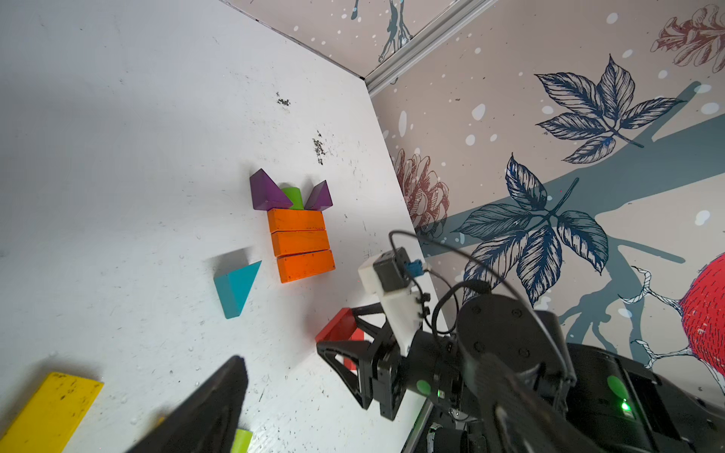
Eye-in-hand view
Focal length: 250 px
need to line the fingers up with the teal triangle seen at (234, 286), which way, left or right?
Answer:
Left
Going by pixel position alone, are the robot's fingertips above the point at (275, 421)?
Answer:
Yes
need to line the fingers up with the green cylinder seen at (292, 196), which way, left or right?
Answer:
Left
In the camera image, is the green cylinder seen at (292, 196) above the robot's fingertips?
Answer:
Yes
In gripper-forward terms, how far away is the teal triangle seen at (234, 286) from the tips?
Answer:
13.2 cm
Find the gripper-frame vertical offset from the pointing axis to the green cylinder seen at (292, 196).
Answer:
Down: 4.6 cm
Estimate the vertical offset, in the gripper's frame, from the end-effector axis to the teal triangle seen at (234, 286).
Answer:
Down: 7.6 cm
